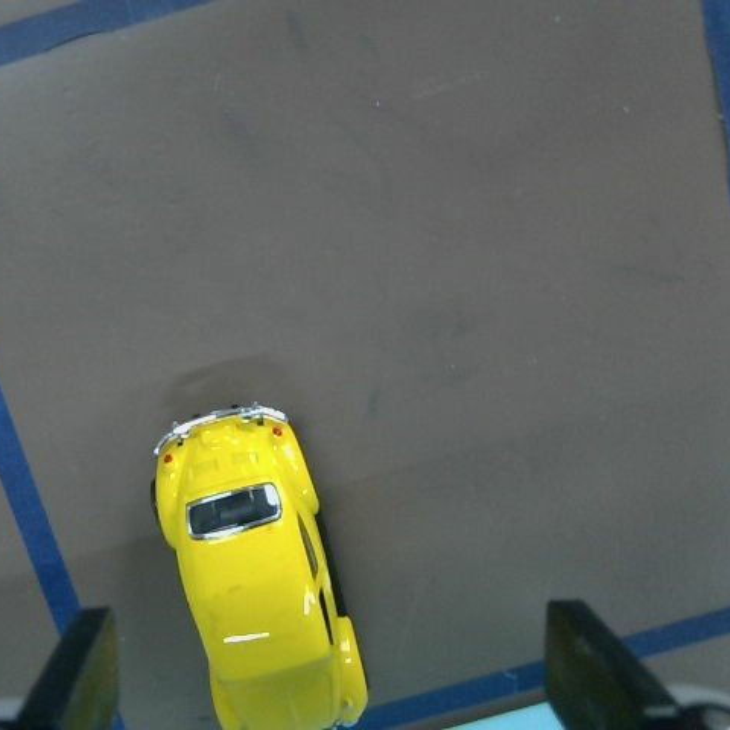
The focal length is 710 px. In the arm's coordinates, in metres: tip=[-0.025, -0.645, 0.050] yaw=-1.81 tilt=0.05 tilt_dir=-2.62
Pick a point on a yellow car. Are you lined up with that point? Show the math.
Yellow car: pixel (234, 501)
Going straight down, the gripper lands at: (311, 554)
Error right in the picture: about -0.021 m
Error up in the picture: about 0.015 m
Picture right, in the arm's axes = (cos(yaw), sin(yaw)) = (cos(-1.81), sin(-1.81)) = (-0.237, -0.972)
Picture up, in the arm's axes = (-sin(yaw), cos(yaw)) = (0.972, -0.237)
Move = error right * picture right + error up * picture up = -0.021 * (-0.237, -0.972) + 0.015 * (0.972, -0.237) = (0.020, 0.017) m
Target = tip + move = (-0.025, -0.645) + (0.020, 0.017) = (-0.005, -0.628) m
Distance to move = sqrt(0.020^2 + 0.017^2) = 0.026 m
Lined up (within 0.02 m)? 0.026 >= 0.02, so no
